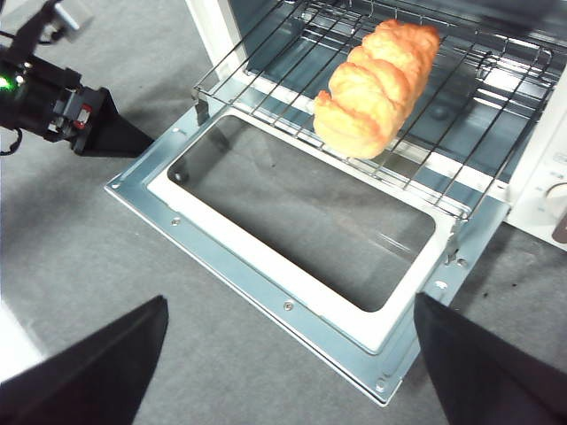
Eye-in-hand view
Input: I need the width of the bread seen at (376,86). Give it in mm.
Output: 57 millimeters.
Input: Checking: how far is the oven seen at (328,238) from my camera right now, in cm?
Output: 33.9 centimeters.
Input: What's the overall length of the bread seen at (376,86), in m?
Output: 0.108 meters.
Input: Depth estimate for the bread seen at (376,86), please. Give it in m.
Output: 0.265 meters.
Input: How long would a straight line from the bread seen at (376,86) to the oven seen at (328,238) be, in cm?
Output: 13.2 centimeters.
